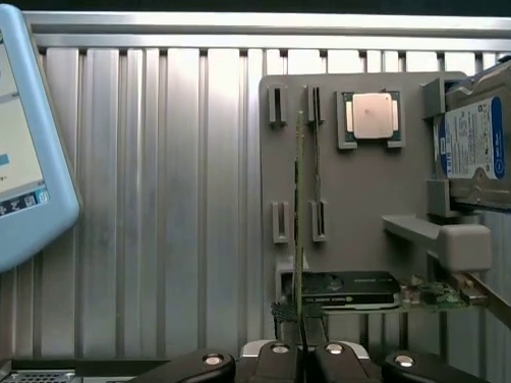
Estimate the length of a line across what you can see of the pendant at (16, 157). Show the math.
Physical span ≈ 22.7 cm
Edges: (16, 8), (16, 265)
Span in pixels = 265 - 8 = 257 px
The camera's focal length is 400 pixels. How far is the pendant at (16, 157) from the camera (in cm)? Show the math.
Depth = focal length · physical span / span in pixels = 400 · 22.7 / 257 = 35.3 cm
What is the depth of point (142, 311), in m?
0.385
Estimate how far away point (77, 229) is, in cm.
38.7
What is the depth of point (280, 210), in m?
0.380
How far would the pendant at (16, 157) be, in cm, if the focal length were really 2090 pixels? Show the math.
Depth = focal length · physical span / span in pixels = 2090 · 22.7 / 257 = 184.6 cm
